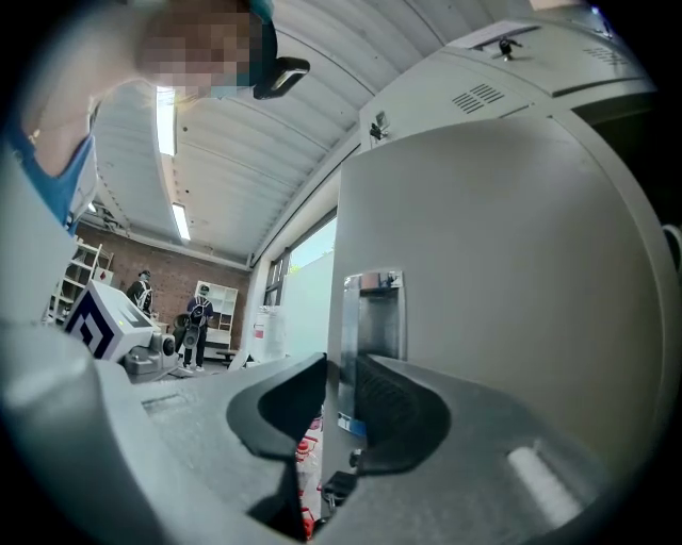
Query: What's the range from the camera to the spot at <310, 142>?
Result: 142.7 centimetres
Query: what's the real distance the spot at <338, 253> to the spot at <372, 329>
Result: 6.3 centimetres
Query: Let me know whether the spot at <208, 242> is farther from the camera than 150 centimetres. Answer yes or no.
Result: Yes
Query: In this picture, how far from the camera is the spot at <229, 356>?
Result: 171.5 centimetres
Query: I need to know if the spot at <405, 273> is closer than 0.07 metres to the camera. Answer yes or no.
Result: No
